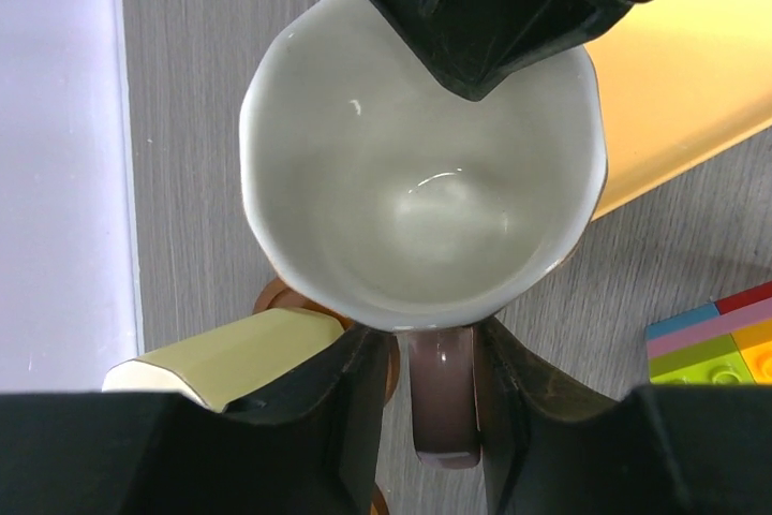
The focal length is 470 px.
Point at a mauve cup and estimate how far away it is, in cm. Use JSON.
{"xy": [406, 224], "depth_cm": 13.6}
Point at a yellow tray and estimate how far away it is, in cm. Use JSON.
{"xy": [712, 64], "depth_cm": 19.0}
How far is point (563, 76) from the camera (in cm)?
9.9
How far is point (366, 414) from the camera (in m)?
0.10
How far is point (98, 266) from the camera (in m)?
0.37
